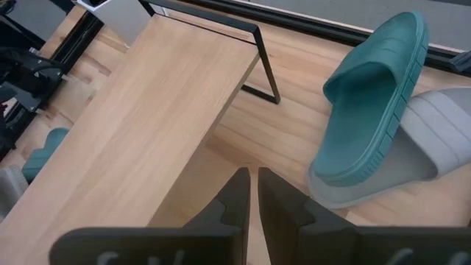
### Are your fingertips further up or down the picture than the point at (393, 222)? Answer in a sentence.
In the picture, the fingertips appear further up.

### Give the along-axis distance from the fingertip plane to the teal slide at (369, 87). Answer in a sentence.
The gripper's remaining advance to be level with the teal slide at (369, 87) is 21.6 centimeters.

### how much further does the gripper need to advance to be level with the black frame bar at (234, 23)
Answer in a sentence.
The fingertips would come level with the black frame bar at (234, 23) after a forward move of 19.3 centimeters.

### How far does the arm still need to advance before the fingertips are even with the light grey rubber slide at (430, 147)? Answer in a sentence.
Looking down the gripper's axis, the fingertips are behind the light grey rubber slide at (430, 147) by 14.1 centimeters.

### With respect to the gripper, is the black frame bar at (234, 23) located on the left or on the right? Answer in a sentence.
Measured against the claw, the black frame bar at (234, 23) lies left.

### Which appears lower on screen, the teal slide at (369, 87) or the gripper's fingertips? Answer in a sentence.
In the picture, the gripper's fingertips appear lower than the teal slide at (369, 87).

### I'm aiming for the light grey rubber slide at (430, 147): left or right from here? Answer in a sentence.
The lateral correction needed for the light grey rubber slide at (430, 147) is to the right.

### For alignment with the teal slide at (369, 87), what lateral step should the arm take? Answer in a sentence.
Taken left-right from the claw, the teal slide at (369, 87) is located 16.6 centimeters right.

